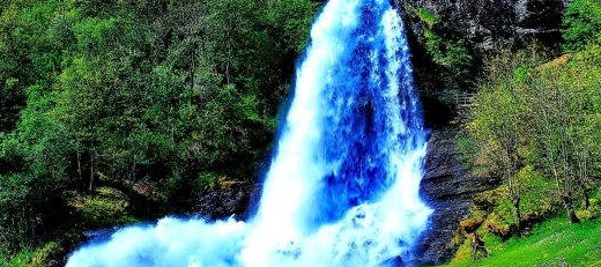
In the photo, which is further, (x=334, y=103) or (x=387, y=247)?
(x=334, y=103)

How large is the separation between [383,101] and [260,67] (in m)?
14.8

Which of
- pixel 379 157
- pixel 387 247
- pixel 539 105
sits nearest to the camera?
pixel 539 105

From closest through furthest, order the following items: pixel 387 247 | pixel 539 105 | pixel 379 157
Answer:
pixel 539 105 < pixel 387 247 < pixel 379 157

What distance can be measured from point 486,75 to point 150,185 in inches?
1358

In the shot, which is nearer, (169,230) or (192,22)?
(169,230)

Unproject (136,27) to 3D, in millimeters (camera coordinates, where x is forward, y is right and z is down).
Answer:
(61088, -18784, -12246)

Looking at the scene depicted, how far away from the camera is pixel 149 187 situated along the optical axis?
165 feet

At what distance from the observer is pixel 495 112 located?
1394 inches

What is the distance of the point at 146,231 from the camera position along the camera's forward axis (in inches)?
1851

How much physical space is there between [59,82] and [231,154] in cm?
1948

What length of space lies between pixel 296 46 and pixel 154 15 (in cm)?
1885

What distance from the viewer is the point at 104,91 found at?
50706mm

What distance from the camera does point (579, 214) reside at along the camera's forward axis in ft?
104

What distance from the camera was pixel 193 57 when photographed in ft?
190

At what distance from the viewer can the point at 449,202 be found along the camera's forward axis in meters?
43.8

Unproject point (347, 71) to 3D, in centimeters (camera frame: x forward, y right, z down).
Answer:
(5589, 509, -674)

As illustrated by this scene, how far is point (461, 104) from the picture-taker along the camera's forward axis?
2088 inches

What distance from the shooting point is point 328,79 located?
56.1 meters

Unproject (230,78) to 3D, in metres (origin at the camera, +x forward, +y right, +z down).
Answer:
(59.28, -7.86, -6.27)

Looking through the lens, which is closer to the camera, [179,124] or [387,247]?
[387,247]

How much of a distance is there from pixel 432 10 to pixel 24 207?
4339 centimetres

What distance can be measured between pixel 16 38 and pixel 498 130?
173 ft
